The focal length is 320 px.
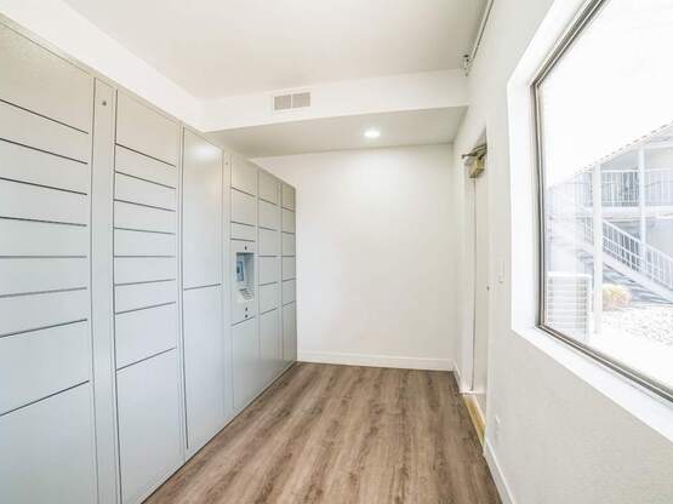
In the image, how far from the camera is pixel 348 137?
11.4 feet

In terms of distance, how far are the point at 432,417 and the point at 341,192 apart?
2.60 m

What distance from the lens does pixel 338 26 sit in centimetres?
229

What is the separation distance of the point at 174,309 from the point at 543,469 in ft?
6.53

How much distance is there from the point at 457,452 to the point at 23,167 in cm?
279

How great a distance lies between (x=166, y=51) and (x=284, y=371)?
3.28m

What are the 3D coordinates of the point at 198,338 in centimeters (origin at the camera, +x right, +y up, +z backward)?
(-95, -59, -214)

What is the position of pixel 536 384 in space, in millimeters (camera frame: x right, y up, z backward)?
(831, -554, -1338)

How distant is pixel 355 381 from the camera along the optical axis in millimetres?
3379

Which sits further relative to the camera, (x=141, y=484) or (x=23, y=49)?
(x=141, y=484)

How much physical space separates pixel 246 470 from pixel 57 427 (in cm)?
108

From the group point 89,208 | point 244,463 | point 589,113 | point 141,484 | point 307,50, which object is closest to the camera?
point 589,113

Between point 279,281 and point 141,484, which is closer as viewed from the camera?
point 141,484

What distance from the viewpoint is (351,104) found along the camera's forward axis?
294 centimetres

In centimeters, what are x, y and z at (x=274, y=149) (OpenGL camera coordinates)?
(-76, 125, -385)

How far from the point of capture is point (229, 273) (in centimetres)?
251

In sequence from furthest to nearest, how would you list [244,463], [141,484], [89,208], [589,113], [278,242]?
[278,242] → [244,463] → [141,484] → [89,208] → [589,113]

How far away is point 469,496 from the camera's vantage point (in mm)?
1762

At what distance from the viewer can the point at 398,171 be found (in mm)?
3801

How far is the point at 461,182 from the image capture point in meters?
3.12

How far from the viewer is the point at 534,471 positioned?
4.38 feet

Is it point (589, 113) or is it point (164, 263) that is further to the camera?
point (164, 263)

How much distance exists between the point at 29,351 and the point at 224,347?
52.6 inches
